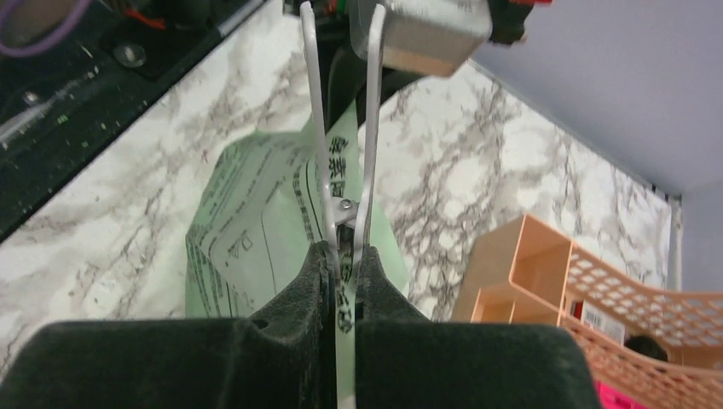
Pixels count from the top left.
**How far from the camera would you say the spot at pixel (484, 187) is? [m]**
0.500 m.

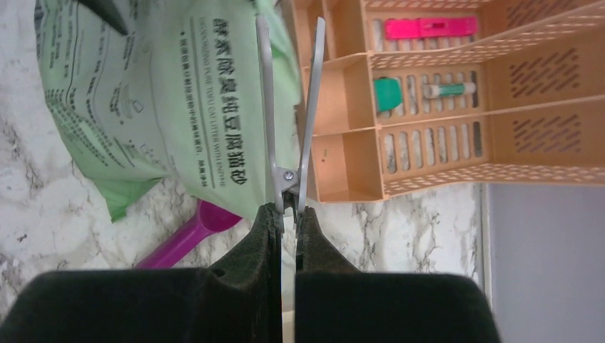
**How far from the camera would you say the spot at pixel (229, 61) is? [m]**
0.211 m.

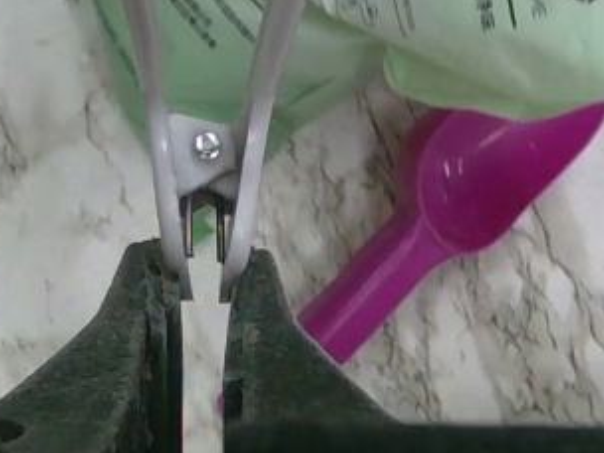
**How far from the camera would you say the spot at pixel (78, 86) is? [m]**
0.374 m.

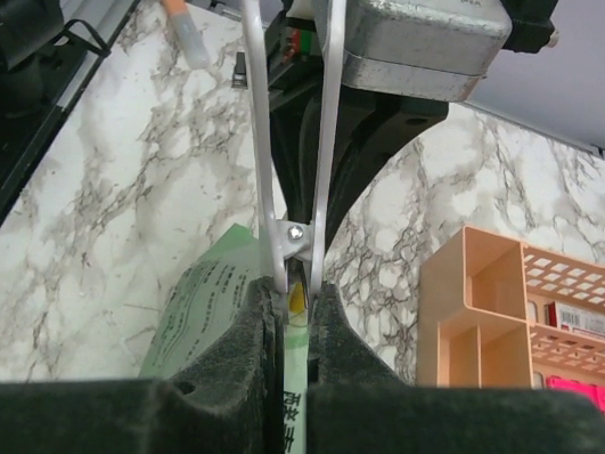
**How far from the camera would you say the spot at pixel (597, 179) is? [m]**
0.678 m.

